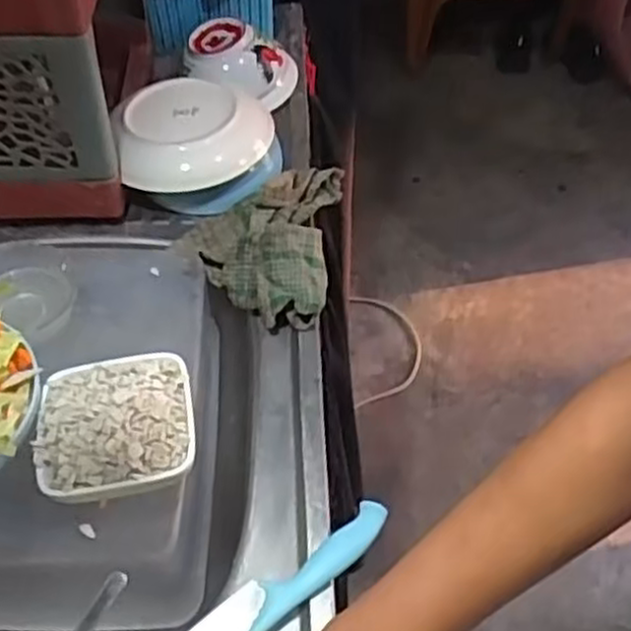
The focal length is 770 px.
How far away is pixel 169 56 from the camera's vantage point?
3.516 feet

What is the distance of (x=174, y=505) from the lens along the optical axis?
0.585 metres

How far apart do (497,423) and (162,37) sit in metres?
1.092

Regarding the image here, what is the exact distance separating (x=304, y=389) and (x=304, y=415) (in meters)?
0.026

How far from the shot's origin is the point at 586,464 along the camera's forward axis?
1.362ft

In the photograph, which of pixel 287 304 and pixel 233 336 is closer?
pixel 287 304

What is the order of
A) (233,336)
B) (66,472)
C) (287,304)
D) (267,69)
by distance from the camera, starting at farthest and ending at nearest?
1. (267,69)
2. (233,336)
3. (287,304)
4. (66,472)

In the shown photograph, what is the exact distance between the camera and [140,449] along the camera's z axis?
0.567 meters

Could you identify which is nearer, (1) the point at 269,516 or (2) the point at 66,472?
(2) the point at 66,472

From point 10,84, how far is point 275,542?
491 millimetres

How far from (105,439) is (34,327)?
0.211 meters

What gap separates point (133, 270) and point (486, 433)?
111.6 cm

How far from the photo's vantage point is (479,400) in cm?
175.0

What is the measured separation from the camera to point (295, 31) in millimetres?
1134

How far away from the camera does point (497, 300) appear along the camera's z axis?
1.958 m

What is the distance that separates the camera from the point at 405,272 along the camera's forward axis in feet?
6.685

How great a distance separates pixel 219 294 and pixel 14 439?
0.307 meters

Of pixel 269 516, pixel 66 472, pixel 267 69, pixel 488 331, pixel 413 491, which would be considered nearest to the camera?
pixel 66 472

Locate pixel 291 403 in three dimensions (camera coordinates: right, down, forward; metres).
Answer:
(-0.022, 0.081, 0.707)

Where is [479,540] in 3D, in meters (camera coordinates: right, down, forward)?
(0.092, 0.127, 0.434)

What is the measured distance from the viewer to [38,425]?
1.931 feet

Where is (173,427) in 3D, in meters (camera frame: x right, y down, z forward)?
(-0.110, 0.087, 0.587)

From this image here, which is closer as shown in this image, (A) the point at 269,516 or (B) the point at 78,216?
(A) the point at 269,516
